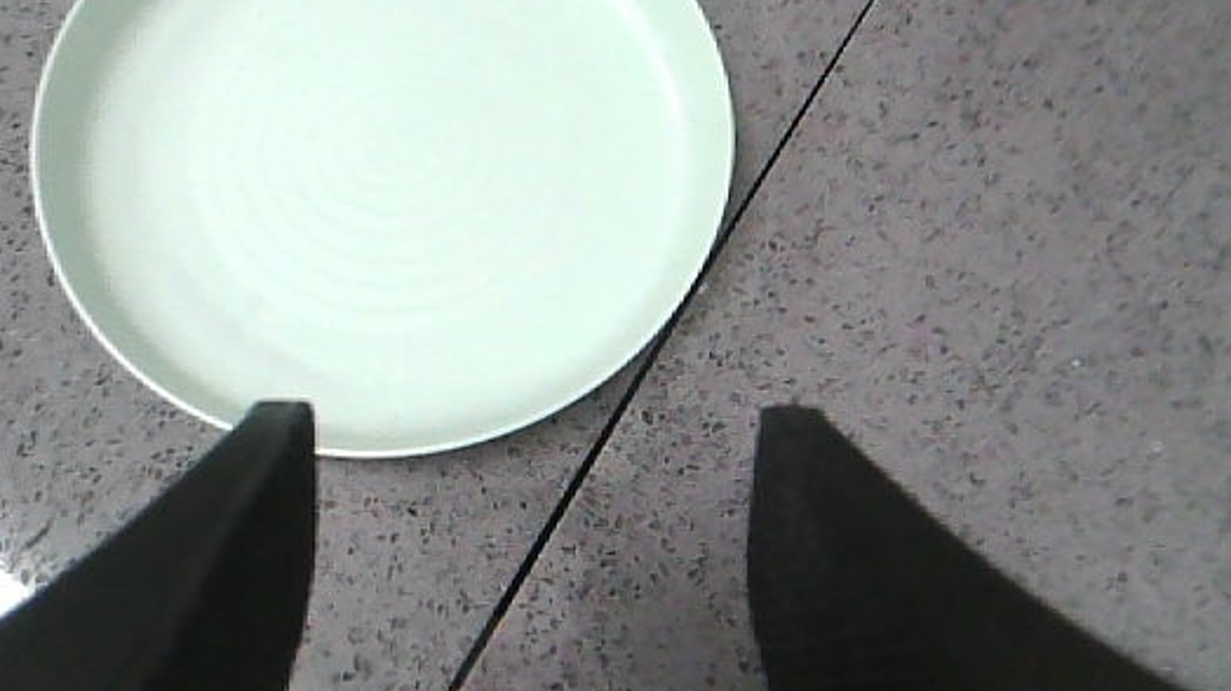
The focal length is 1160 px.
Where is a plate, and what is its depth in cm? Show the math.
Position in the image: (386, 111)
Endpoints: (34, 146), (731, 146)
Size in pixels = 731 − 34 = 697 px
Actual size ≈ 18.4 cm
Distance = focal length × actual size / size in pixels = 1160 × 18.4 / 697 = 30.6 cm
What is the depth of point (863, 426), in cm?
30.3
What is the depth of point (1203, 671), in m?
0.28
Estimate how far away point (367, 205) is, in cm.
32.4
